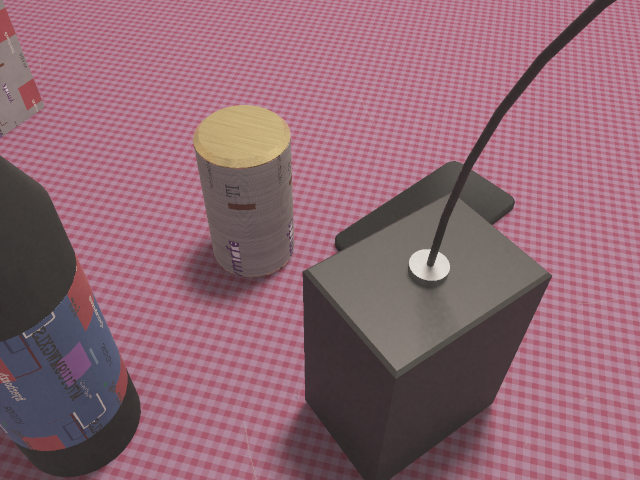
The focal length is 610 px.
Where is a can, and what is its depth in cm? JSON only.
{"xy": [247, 188], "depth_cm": 41.0}
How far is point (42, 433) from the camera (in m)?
0.334
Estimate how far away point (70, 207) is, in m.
0.536
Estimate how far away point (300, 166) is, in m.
0.574
